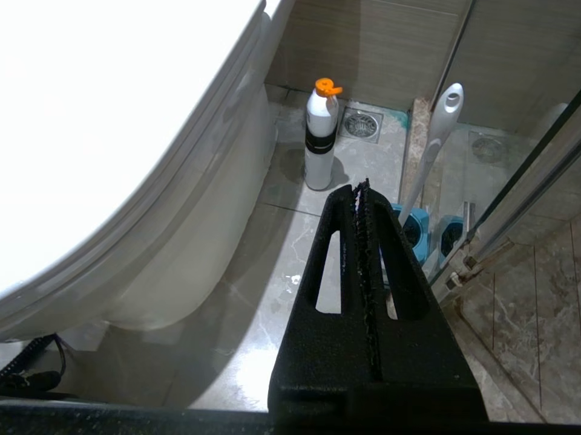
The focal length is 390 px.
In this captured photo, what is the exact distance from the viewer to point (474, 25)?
2.302ft

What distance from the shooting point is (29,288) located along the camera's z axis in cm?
30.9

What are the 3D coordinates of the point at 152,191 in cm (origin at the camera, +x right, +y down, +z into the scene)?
(-12.4, -2.4, 35.6)

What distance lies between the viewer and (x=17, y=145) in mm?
363

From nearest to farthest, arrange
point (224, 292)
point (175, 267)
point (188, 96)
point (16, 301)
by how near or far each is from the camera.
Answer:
point (16, 301)
point (188, 96)
point (175, 267)
point (224, 292)

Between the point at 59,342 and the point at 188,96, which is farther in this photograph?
the point at 59,342

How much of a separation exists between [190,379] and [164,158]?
0.451 metres

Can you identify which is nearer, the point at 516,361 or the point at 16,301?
the point at 16,301

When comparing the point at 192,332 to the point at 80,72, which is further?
the point at 192,332

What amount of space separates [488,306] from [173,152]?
606mm

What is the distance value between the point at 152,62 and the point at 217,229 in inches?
12.63

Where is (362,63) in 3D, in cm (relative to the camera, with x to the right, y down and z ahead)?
(16.2, -34.9, 87.4)

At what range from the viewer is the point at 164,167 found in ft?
1.180

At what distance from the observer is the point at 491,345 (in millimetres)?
644

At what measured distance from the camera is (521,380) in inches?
24.26

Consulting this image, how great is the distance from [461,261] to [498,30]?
519 millimetres

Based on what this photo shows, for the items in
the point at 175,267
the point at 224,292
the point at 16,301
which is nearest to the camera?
the point at 16,301

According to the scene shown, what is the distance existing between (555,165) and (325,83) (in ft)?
1.396

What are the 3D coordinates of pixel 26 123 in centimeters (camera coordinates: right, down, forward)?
(-24.5, -8.7, 37.5)

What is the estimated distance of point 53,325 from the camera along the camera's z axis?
15.23 inches

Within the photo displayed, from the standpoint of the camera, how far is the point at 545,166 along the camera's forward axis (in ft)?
0.967

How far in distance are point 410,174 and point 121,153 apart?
1.994 feet

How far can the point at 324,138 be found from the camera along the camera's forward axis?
2.313ft
